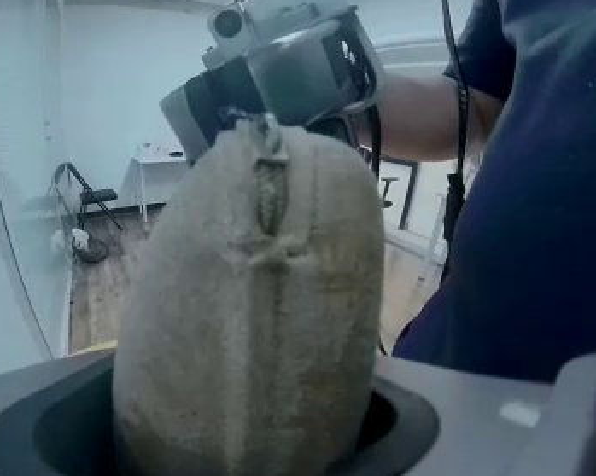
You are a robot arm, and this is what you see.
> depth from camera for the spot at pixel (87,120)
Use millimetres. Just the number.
1902
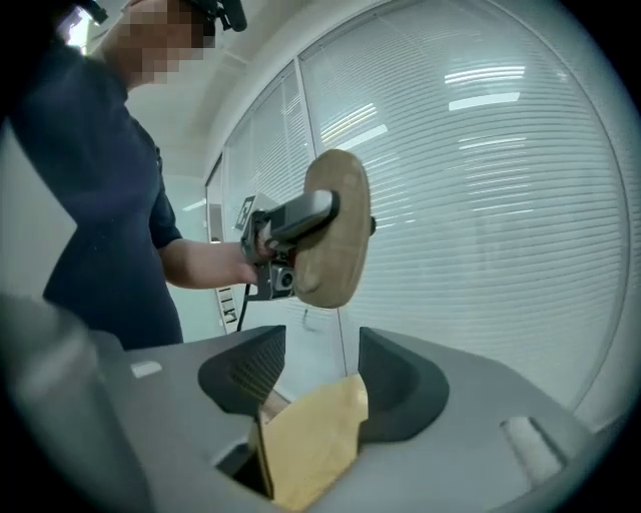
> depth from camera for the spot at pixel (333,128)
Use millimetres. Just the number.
481
